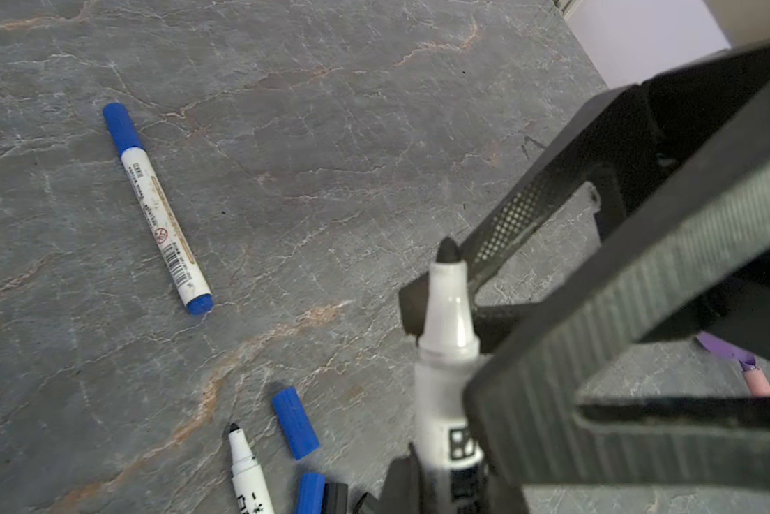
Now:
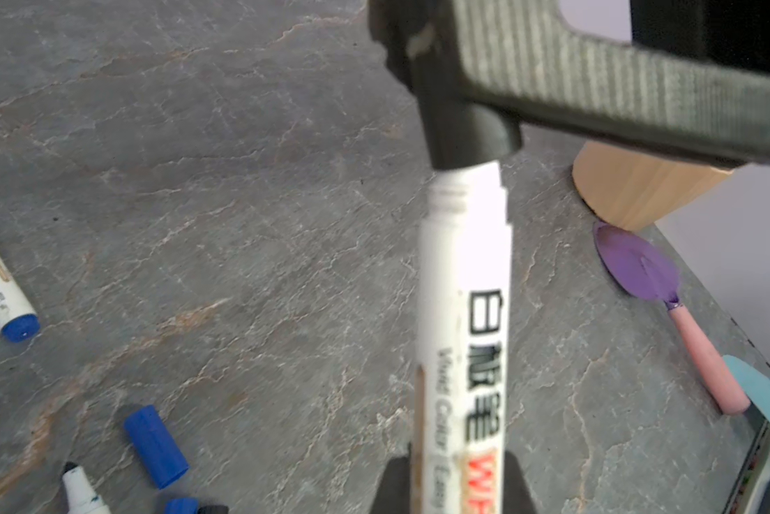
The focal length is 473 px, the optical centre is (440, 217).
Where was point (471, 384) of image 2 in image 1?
moved
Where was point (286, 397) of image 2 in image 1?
[394, 398]
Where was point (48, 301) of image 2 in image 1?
[217, 283]
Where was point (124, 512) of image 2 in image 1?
[268, 473]
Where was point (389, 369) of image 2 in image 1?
hidden
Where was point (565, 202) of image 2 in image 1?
hidden
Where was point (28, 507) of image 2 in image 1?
[200, 455]
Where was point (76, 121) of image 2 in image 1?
[239, 127]
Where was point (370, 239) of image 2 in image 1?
hidden
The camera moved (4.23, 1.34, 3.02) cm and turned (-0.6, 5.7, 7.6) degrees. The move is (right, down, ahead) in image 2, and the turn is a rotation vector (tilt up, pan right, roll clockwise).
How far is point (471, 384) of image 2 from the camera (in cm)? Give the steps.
In image 1: it moved, so can't triangulate
Depth by eye ≈ 6.6 cm
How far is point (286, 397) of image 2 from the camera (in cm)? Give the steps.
In image 1: (394, 398)
Lens distortion: small, but non-square pixels can throw off triangulation
Depth by eye ≈ 26.3 cm
